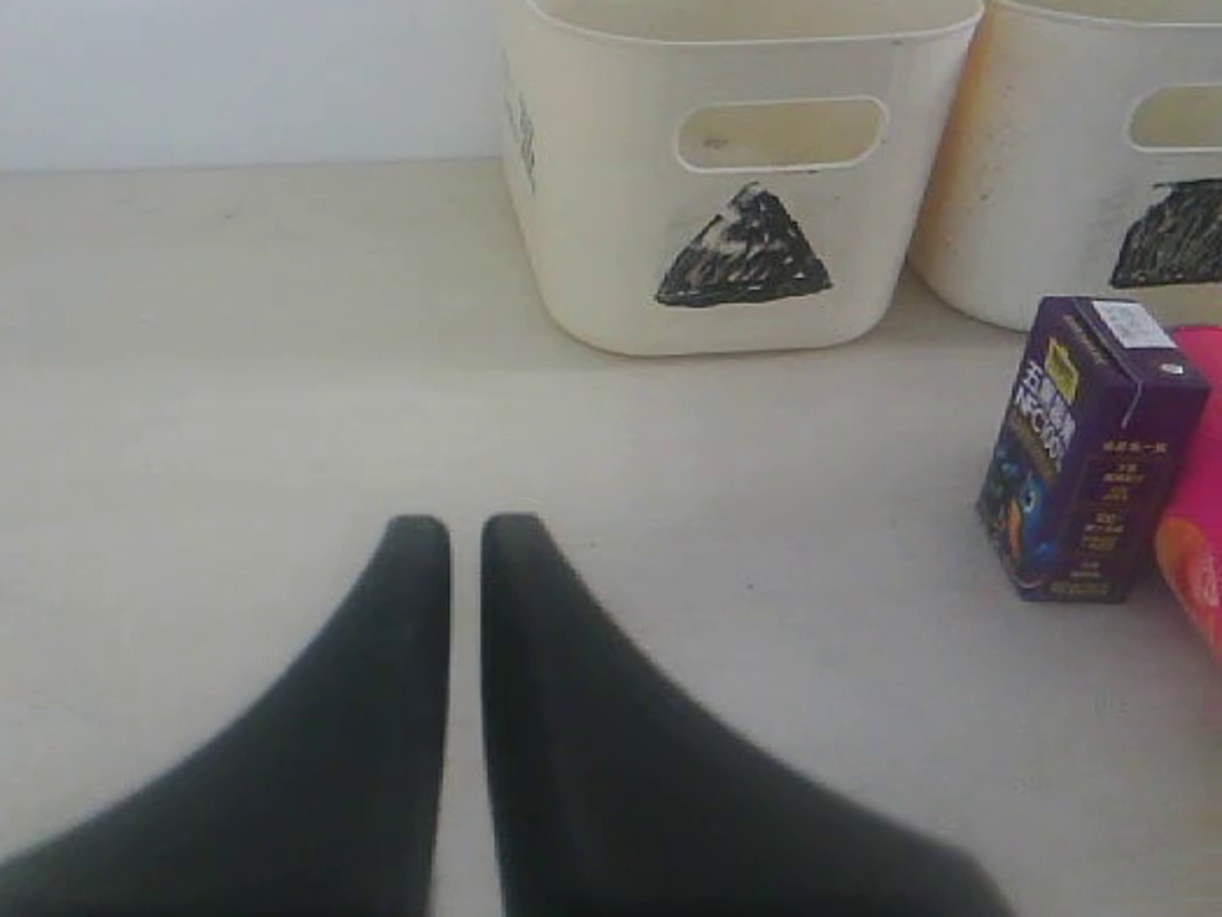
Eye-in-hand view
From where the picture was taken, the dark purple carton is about 330 mm away.
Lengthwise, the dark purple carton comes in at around 97 mm.
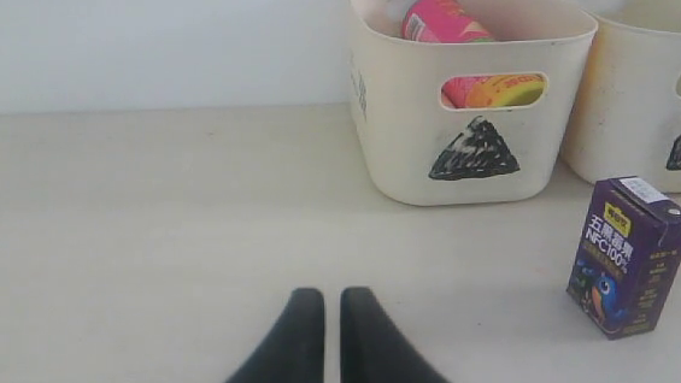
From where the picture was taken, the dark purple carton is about 339 mm away.
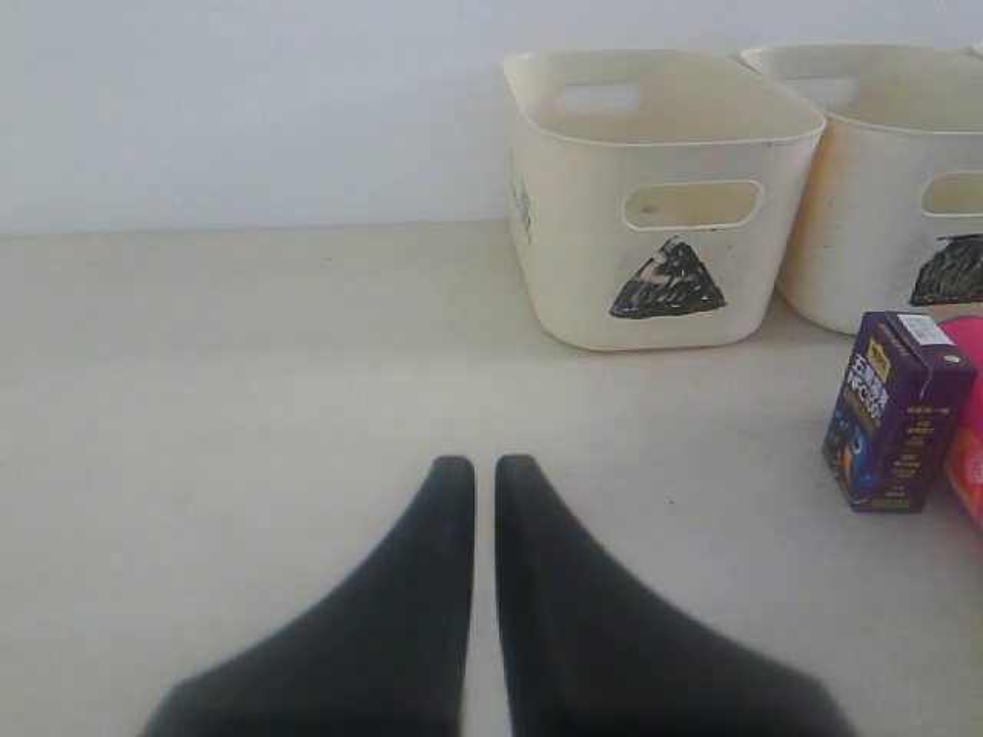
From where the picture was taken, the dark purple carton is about 328 mm away.
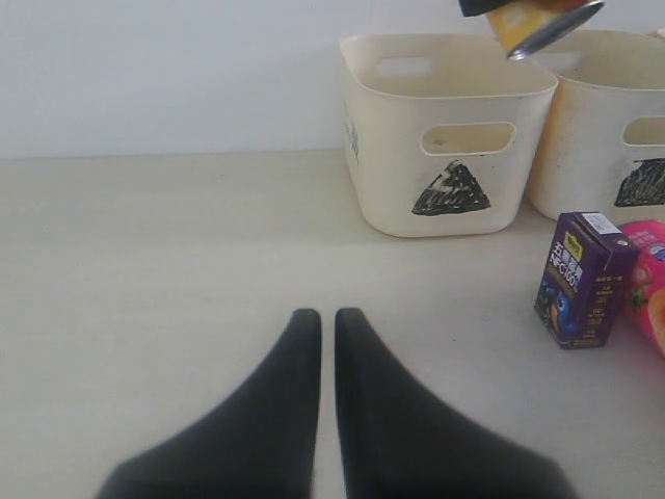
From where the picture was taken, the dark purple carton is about 339 mm away.
